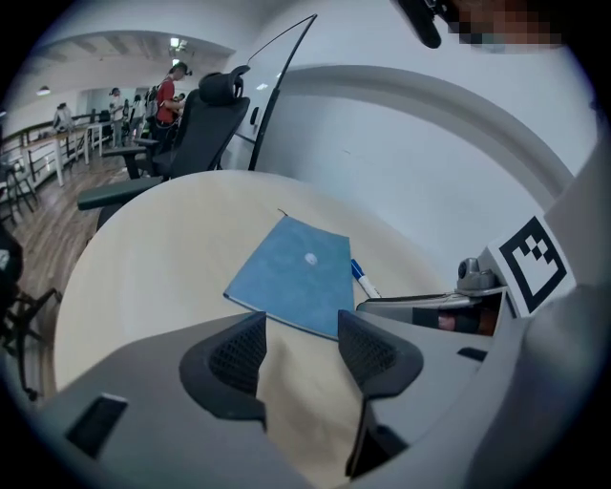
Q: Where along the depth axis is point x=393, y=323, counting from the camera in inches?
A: 2.7 in
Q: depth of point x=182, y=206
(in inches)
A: 8.7 in
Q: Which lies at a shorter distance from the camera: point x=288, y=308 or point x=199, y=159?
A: point x=288, y=308
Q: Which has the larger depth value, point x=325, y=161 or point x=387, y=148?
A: point x=325, y=161
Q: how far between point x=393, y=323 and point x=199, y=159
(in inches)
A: 29.2 in
